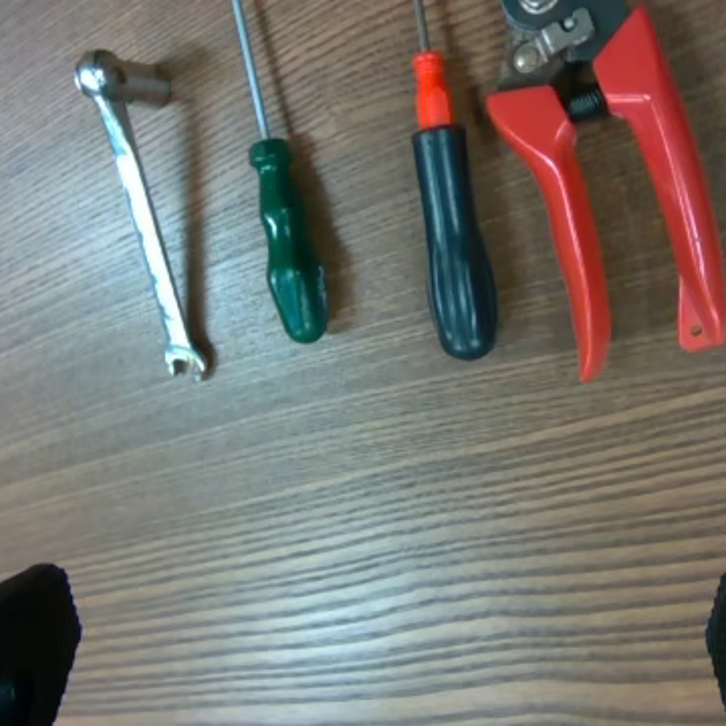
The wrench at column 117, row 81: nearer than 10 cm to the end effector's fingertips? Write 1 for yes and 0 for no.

0

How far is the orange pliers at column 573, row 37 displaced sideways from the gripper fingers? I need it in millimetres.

I'd say 52 mm right.

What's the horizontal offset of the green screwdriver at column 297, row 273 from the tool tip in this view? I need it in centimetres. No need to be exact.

Something like 3 cm left.

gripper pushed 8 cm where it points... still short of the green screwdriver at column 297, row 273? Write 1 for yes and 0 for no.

1

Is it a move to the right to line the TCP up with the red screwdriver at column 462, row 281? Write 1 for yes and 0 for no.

1

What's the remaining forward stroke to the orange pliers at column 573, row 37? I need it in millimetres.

Looks like 138 mm.

